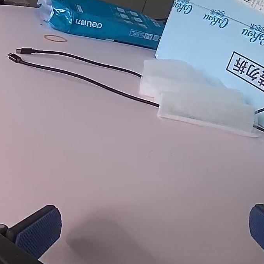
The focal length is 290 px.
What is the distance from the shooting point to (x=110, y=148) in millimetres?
237

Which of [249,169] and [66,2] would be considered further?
[66,2]

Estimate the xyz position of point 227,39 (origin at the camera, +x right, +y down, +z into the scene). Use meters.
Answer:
(0.152, -0.152, 0.441)

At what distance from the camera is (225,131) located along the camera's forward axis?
34.2 centimetres

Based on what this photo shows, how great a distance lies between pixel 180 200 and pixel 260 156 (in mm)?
157

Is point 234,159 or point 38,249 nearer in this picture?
point 38,249

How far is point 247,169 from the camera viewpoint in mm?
276

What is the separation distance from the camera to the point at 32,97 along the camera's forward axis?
0.900ft

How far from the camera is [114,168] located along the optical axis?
0.707 feet

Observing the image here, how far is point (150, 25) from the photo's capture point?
64.7cm

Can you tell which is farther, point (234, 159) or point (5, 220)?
point (234, 159)

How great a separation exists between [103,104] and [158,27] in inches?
16.62

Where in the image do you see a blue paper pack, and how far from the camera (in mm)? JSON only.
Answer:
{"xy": [101, 20], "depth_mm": 561}

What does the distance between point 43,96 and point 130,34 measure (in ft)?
1.201

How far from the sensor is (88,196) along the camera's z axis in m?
0.182

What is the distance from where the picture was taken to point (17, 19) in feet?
1.771

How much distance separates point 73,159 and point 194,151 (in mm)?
122

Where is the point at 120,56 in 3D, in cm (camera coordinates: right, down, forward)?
(-2.1, -13.0, 49.5)

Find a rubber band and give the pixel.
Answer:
[55, 38]
